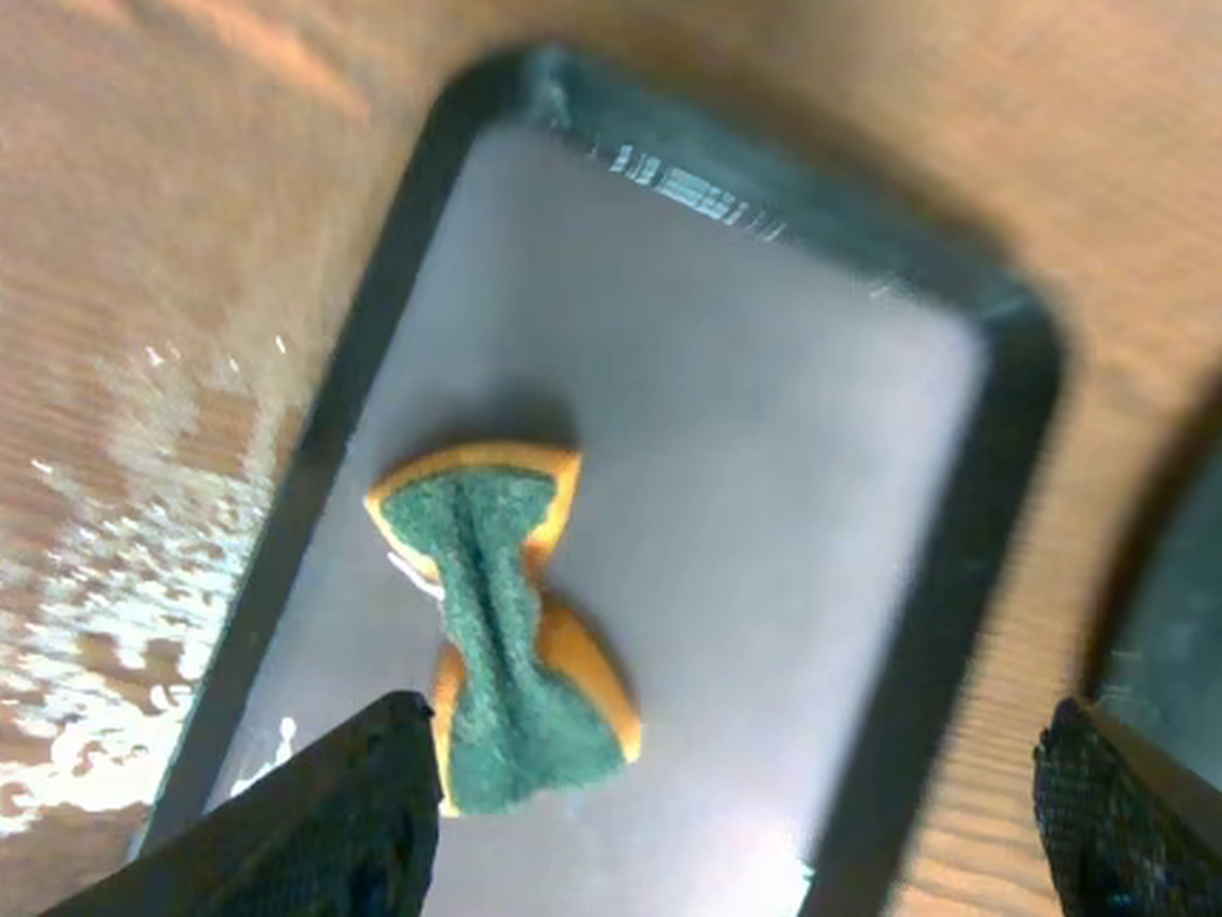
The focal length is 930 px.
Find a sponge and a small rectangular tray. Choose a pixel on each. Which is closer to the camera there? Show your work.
Sponge: at (539, 730), depth ≈ 23.6 cm
Small rectangular tray: at (648, 300), depth ≈ 26.8 cm
Depths: 23.6 < 26.8
Closer to the camera: sponge
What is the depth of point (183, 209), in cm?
23.6
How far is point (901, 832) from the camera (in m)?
0.261
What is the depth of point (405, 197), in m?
0.241
